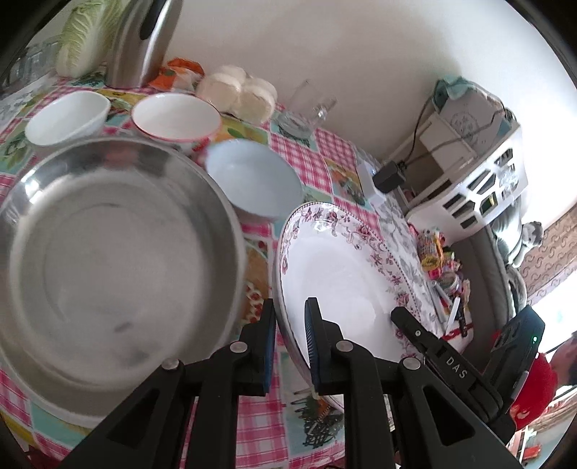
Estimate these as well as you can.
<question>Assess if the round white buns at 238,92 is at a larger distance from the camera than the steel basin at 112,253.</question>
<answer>Yep.</answer>
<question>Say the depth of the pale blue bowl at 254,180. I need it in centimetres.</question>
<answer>About 25.6 centimetres.</answer>
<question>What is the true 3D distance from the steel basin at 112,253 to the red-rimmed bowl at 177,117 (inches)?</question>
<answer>About 7.7 inches.</answer>
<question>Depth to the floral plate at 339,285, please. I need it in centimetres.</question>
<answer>About 18.1 centimetres.</answer>
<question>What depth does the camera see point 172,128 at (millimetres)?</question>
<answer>About 226 millimetres.</answer>
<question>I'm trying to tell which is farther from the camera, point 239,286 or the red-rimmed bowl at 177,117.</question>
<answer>The red-rimmed bowl at 177,117.</answer>
